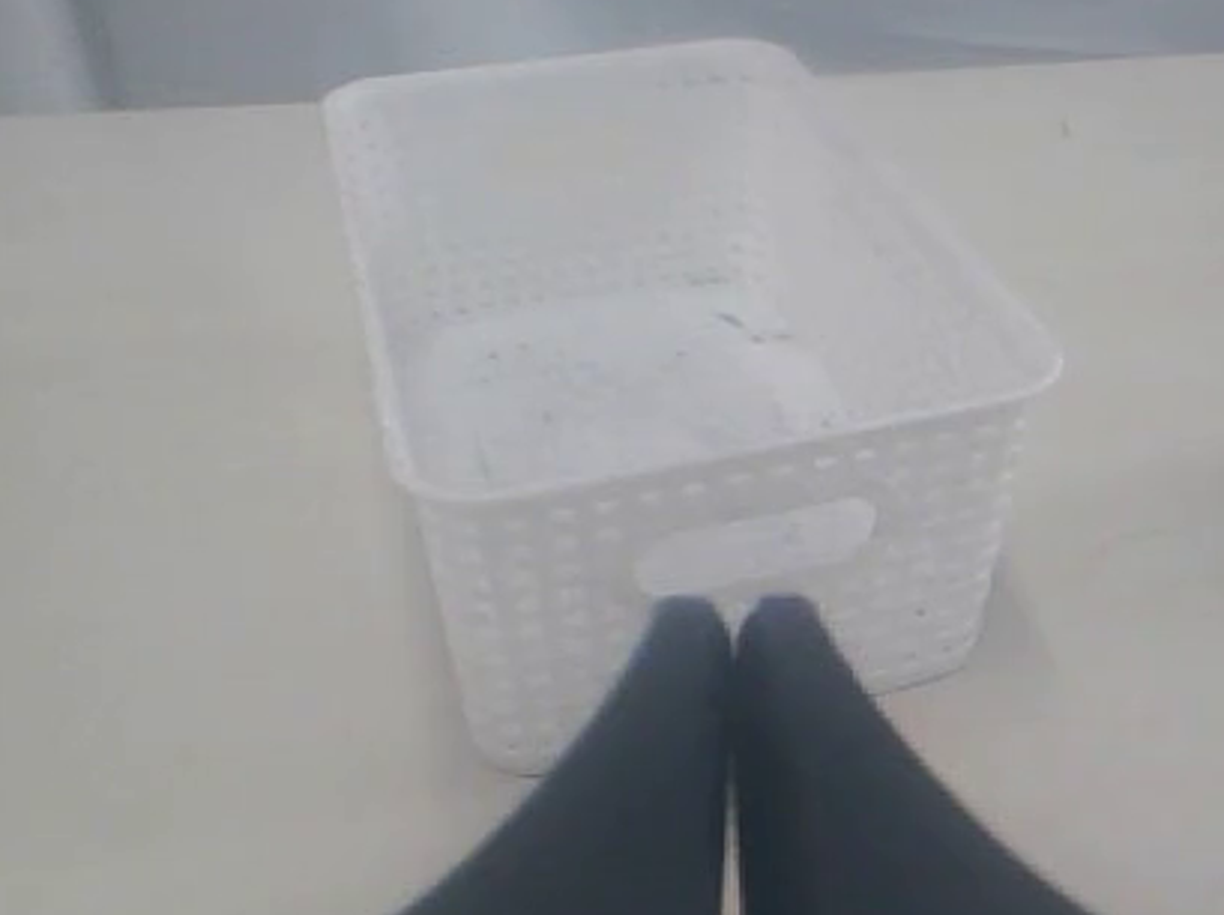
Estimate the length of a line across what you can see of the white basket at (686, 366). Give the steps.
Real size ≈ 14.4 cm
Edge pixels: (385, 442), (1008, 293)
Size in the image = √((1008 − 385)² + (442 − 293)²) = 641 px
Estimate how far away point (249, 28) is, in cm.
80.7
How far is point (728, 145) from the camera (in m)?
0.49
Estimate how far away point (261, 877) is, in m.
0.32
